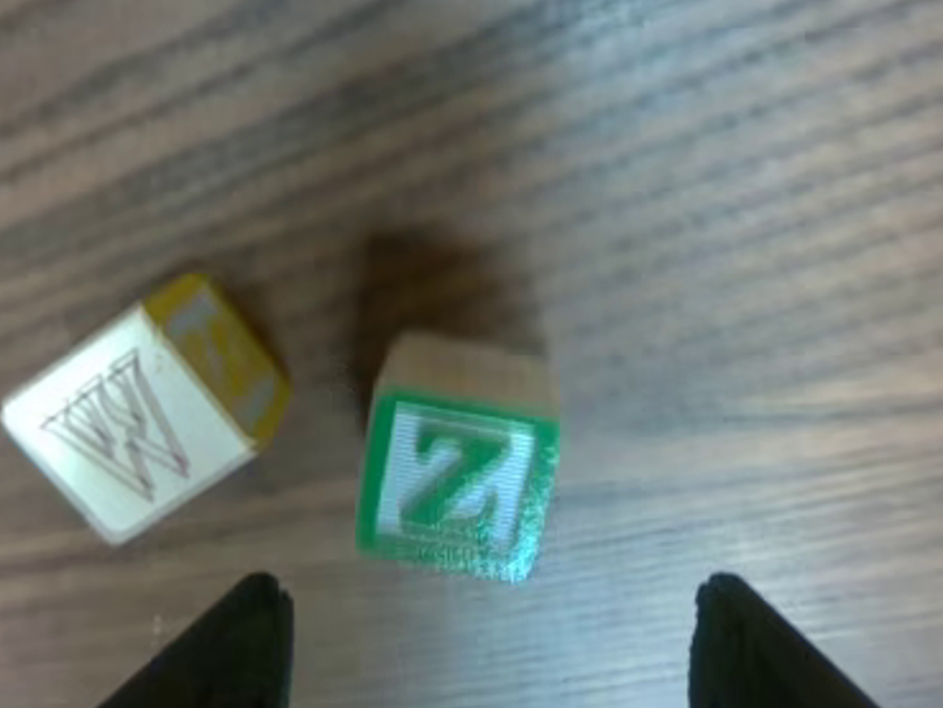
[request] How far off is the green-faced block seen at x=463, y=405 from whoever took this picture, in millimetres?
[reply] Approximately 129 mm.
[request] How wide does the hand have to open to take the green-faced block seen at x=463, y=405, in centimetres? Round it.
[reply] I'd estimate 3 cm.
